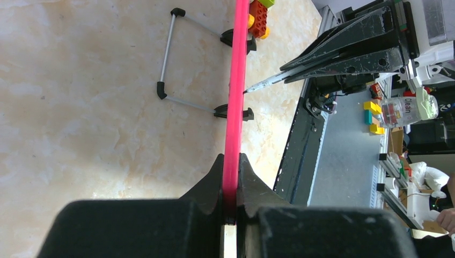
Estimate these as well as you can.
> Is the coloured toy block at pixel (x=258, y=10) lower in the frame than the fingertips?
No.
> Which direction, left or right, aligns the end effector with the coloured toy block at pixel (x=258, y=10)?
Right.
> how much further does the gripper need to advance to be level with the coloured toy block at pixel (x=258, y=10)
Approx. 413mm.
